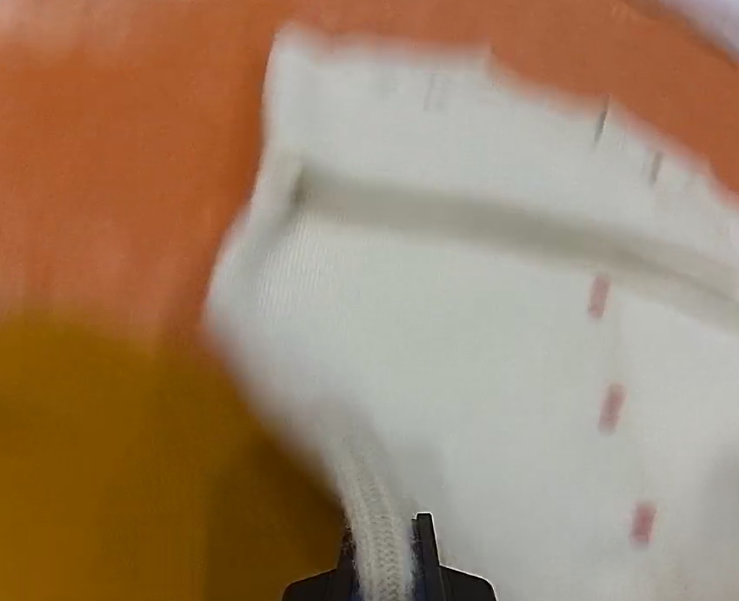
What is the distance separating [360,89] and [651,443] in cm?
32.0

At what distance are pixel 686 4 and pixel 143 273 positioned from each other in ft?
3.970

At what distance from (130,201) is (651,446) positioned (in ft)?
1.168

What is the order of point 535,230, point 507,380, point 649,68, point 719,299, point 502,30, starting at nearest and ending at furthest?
point 507,380, point 535,230, point 719,299, point 502,30, point 649,68

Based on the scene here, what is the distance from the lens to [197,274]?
30.3 cm

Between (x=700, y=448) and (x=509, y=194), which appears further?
(x=509, y=194)

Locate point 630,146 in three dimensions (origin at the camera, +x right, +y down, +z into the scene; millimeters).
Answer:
(254, -163, 479)

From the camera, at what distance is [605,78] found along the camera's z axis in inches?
23.73

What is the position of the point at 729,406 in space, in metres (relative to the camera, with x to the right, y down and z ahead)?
(0.267, 0.067, 0.331)

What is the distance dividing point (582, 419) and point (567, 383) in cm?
2.3

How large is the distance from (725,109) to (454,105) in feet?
2.061

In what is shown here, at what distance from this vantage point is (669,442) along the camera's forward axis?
29.0cm

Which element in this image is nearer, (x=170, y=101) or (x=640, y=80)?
(x=170, y=101)

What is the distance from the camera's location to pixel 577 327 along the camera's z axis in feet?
1.044

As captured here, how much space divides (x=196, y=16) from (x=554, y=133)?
35.3 cm

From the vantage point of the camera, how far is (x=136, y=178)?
1.082 feet

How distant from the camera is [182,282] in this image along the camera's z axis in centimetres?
29.7

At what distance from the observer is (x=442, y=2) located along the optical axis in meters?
0.598

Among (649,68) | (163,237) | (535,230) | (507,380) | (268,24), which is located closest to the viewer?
(507,380)

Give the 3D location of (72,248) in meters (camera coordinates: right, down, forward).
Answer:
(-0.178, -0.038, 0.290)

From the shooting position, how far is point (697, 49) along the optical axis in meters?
0.871

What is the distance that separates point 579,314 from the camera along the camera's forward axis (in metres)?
0.325

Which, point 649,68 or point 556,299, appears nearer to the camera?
point 556,299
